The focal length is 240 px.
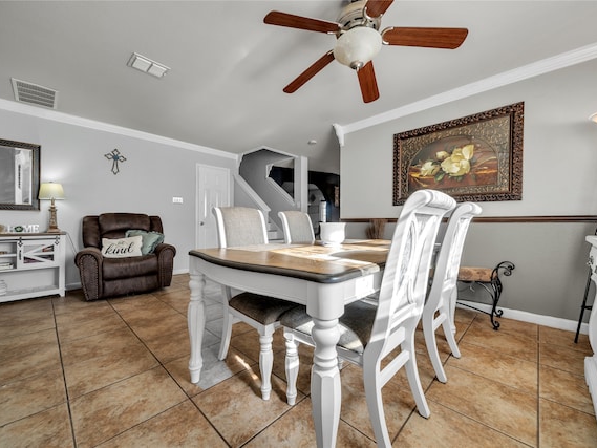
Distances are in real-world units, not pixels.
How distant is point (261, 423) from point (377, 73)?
2831 millimetres

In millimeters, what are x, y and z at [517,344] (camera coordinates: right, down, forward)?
(1647, 907, 1836)

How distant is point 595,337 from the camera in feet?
4.48

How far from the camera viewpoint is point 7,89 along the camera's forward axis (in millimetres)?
2660

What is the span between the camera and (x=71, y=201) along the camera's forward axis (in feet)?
11.1

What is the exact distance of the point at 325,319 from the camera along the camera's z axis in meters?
0.77

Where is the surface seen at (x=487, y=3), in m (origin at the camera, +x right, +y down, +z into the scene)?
(1.25, -1.46, 1.62)

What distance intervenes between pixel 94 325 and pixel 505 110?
4306 millimetres

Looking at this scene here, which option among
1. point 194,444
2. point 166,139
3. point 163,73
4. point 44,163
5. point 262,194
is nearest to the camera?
point 194,444

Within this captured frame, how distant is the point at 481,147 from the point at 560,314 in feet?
5.51

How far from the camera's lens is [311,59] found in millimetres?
2176

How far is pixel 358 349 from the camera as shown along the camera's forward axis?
36.9 inches

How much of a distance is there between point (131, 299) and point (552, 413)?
3.63 m

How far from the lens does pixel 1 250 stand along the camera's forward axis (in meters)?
2.86

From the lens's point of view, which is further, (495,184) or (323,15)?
(495,184)

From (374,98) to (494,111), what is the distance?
1406 millimetres

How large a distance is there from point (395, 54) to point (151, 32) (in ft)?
6.45

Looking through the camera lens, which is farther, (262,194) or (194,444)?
(262,194)

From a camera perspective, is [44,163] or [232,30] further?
[44,163]

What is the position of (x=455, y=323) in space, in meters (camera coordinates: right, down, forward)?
(1.45, 0.92, 2.25)

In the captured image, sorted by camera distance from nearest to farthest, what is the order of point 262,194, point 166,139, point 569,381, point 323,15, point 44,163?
point 569,381
point 323,15
point 44,163
point 166,139
point 262,194

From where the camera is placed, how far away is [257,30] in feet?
6.07

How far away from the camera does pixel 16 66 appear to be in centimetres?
227
